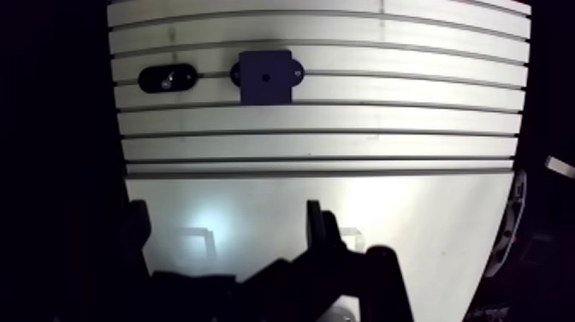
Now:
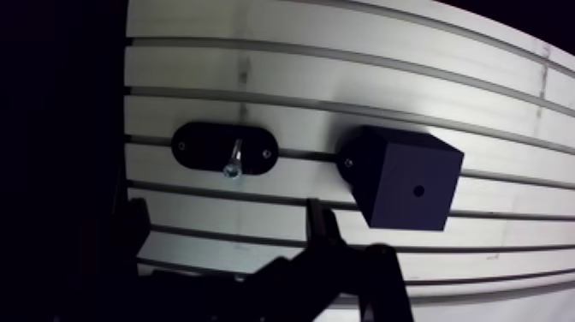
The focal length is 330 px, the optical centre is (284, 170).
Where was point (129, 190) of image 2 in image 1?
[118, 115]
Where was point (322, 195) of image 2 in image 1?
[225, 98]
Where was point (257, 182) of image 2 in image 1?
[188, 95]
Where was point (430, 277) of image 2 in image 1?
[321, 153]
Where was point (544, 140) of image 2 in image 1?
[393, 42]
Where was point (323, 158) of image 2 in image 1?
[222, 75]
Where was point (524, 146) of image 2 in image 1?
[373, 49]
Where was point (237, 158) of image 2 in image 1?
[170, 79]
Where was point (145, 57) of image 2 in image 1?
[119, 36]
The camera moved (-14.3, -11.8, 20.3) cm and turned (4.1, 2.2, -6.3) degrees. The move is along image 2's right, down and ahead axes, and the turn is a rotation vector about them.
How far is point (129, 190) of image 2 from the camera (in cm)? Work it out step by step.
Match in image 1: (118, 115)
Lens distortion: too large to triangulate
Estimated depth ~ 33.2 cm
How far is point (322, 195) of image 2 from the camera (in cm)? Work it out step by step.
Match in image 1: (225, 98)
Lens distortion: small
Without the rotation = (225, 98) rotated by (-4.1, -2.2, 6.3) degrees = (220, 115)
Disparity in x = 220 - 322 = -102 px
Pixels from centre = 220 - 284 = -64 px
Depth = (focal length * move right - pixels from centre * move ahead) / disparity = (330 * (-14.3) - (-64) * 20.3) / (-102) = (-4719 - (-1299.2)) / (-102) = -3419.8 / (-102) = 33.5 cm
